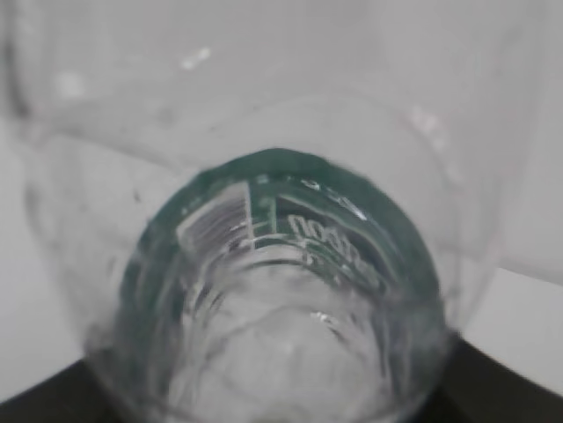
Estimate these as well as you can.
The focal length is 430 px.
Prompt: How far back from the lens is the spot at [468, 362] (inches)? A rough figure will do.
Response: The camera sees the spot at [468, 362] at a depth of 3 inches.

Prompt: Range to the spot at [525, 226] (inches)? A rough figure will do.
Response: From the lens, the spot at [525, 226] is about 17 inches away.

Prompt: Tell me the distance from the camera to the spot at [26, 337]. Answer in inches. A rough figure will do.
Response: The spot at [26, 337] is at a depth of 14 inches.

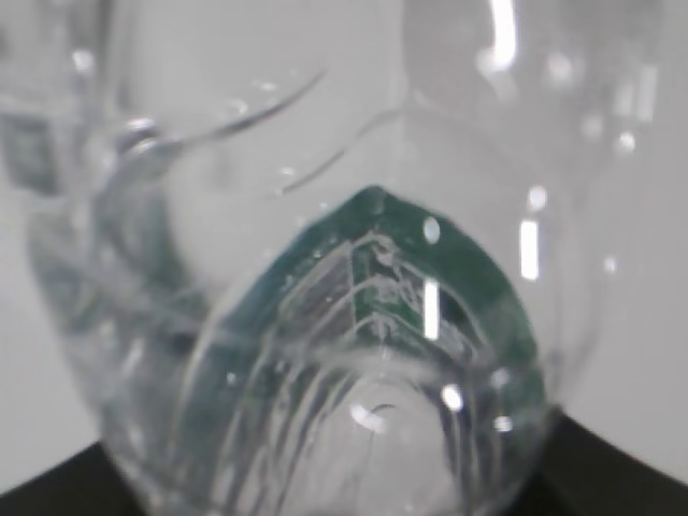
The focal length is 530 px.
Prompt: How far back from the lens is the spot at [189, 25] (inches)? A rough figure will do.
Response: The camera sees the spot at [189, 25] at a depth of 14 inches.

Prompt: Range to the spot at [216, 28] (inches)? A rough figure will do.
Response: From the lens, the spot at [216, 28] is about 14 inches away.

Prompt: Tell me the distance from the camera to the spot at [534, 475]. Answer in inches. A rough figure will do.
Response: The spot at [534, 475] is at a depth of 3 inches.

